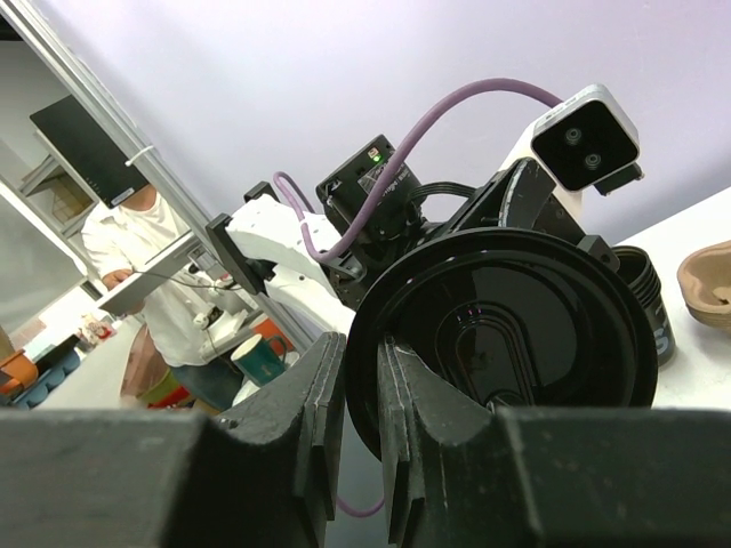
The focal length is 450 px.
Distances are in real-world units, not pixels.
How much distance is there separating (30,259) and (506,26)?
110.84 inches

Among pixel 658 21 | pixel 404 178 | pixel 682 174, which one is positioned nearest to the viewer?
pixel 404 178

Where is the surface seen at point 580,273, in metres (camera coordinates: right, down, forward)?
(0.060, 0.000, 0.124)

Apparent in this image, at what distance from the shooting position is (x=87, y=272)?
2661 mm

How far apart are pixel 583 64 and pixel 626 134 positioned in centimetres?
48.7

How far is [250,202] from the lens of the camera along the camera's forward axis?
20.52 inches

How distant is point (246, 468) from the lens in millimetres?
45

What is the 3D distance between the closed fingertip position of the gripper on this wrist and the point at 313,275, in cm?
29.9

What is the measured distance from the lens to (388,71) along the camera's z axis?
0.651m

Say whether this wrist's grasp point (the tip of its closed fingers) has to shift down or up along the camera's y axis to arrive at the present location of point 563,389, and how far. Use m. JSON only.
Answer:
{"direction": "down", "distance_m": 0.019}

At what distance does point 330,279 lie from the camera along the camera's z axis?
39.1 centimetres

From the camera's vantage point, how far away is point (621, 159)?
9.19 inches

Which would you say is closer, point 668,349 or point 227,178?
point 668,349

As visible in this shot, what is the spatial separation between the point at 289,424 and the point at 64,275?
10.246ft

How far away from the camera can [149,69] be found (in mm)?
687

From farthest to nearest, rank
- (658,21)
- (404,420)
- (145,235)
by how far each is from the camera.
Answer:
(145,235), (658,21), (404,420)

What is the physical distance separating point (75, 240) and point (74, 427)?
9.534 feet

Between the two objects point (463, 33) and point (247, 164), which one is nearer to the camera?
point (463, 33)

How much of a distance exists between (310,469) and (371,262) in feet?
0.876

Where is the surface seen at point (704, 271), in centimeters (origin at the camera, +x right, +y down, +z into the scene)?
(37.0, -0.2, 48.3)

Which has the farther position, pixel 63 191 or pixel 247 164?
pixel 63 191

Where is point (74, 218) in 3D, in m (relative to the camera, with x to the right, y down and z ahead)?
(-1.543, -0.289, 2.381)

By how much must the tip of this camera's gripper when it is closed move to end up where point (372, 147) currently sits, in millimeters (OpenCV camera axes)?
(9, -101, 147)

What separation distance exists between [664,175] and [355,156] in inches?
23.86

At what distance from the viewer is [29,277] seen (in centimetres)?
247.2

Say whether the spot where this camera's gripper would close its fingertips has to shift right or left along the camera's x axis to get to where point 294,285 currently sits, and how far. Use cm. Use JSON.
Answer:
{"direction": "left", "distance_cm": 8.1}

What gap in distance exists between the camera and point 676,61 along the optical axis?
608 millimetres
